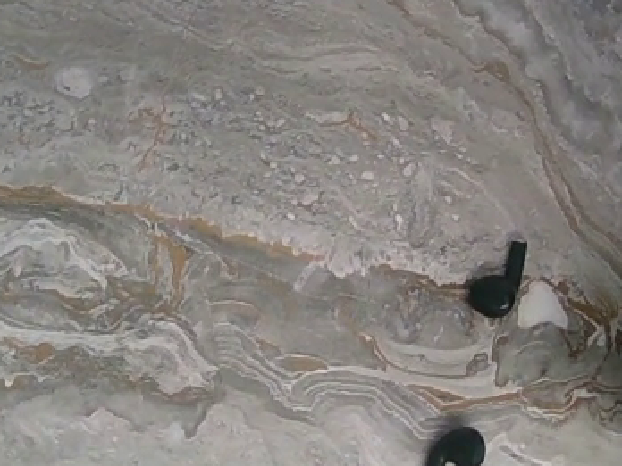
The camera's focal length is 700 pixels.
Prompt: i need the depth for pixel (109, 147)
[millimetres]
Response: 225 mm.

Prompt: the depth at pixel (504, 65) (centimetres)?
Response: 26.8 cm or so.

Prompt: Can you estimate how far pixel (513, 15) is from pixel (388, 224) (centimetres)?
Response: That's roughly 9.9 cm.

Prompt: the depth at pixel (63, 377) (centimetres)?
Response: Maybe 21.2 cm.

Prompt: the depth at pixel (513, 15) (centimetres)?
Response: Pixel (513, 15) sits about 27.2 cm away.

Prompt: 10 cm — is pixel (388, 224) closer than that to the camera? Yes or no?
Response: No.

